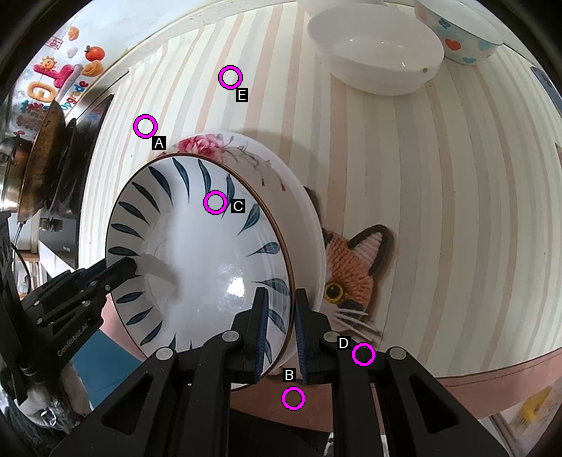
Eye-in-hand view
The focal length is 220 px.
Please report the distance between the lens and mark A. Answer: I'd say 0.228 m.
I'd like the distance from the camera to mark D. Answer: About 0.066 m from the camera.
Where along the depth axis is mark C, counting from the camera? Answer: 0.142 m.
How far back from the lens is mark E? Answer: It's about 0.188 m away.
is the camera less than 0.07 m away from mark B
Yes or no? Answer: no
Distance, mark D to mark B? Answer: I'd say 0.133 m.
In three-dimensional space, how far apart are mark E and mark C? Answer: About 0.164 m apart.
